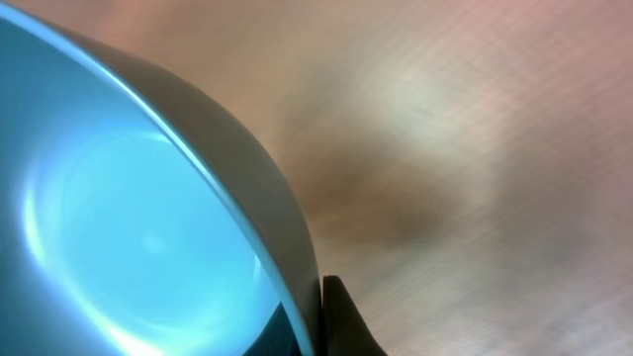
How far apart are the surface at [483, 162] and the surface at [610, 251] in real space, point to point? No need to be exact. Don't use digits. One hundred one millimetres
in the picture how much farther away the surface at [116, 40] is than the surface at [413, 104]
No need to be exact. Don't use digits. One hundred forty-five millimetres
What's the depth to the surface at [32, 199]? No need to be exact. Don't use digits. One hundred forty-two millimetres
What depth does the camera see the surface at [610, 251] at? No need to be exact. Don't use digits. Two hundred twenty millimetres
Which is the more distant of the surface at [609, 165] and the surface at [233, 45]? The surface at [233, 45]
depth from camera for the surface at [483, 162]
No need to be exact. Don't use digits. Two hundred forty-nine millimetres
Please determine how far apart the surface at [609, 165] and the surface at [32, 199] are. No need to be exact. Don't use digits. Three hundred thirty-eight millimetres
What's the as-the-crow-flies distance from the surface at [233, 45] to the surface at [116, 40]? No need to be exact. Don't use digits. One hundred ninety-two millimetres
